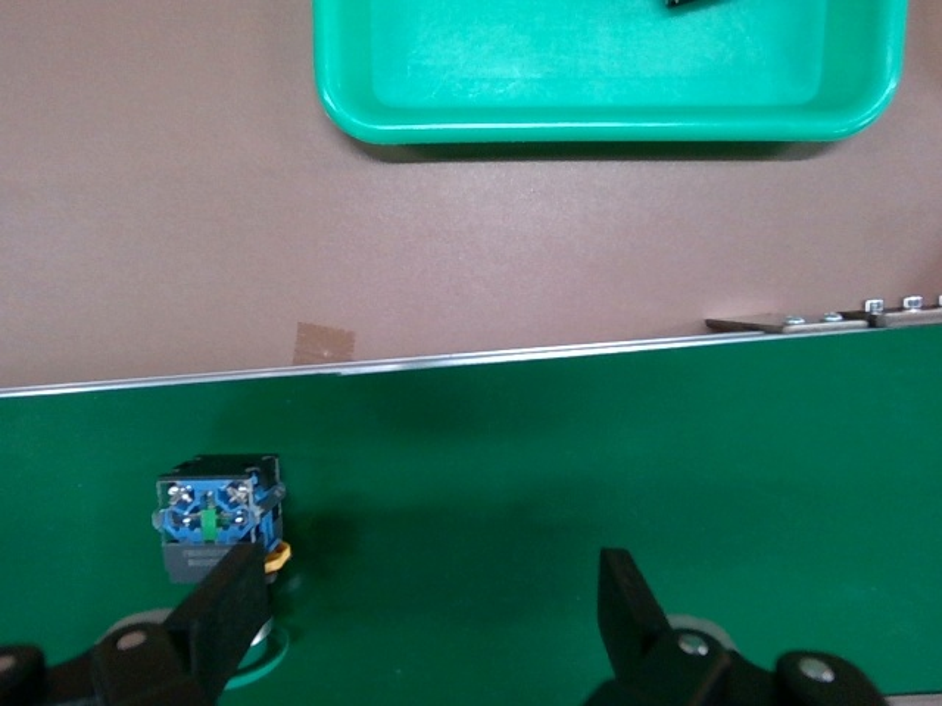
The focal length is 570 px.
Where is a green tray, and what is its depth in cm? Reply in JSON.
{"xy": [409, 69], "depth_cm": 26.7}
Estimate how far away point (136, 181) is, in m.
0.276
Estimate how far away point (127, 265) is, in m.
0.281
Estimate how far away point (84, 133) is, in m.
0.274
